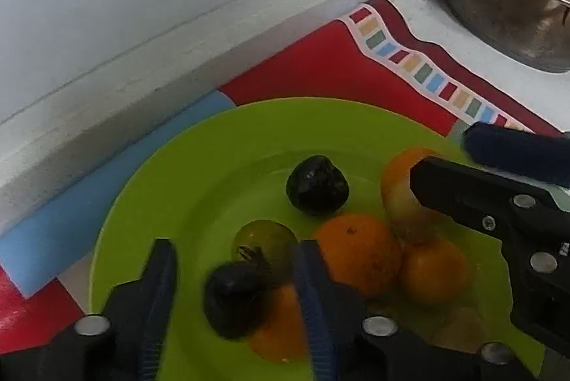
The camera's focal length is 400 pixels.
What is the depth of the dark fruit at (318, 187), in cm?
18.9
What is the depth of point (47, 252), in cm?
17.5
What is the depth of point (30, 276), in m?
0.167
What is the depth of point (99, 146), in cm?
19.7
